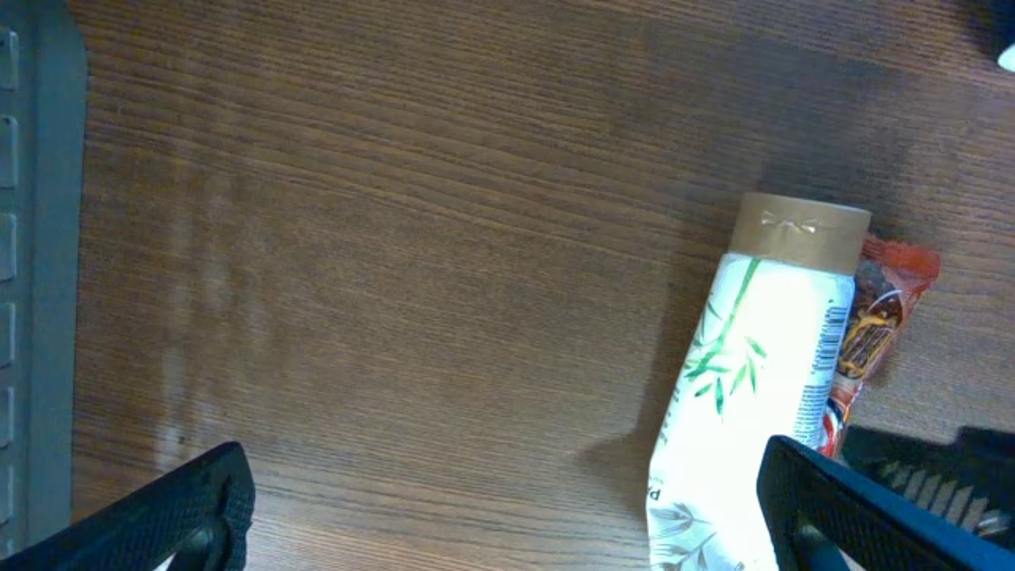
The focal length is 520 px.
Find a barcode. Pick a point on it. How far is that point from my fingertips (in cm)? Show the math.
Where the fingertips would meet: at (504, 469), depth ~ 9.5 cm
Barcode: at (836, 314), depth ~ 19.8 cm
Forward = object depth - fingertip depth = 19.8 - 9.5 = 10.3 cm
Right of the fingertips ~ 12.8 cm
Down from the fingertips ~ -2.3 cm
Straight-line distance = sqrt(forward**2 + right**2 + down**2) = sqrt(10.3**2 + 12.8**2 + (-2.3)**2) = 16.6 cm
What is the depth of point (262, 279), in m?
0.255
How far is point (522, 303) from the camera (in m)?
0.252
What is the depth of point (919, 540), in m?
0.061
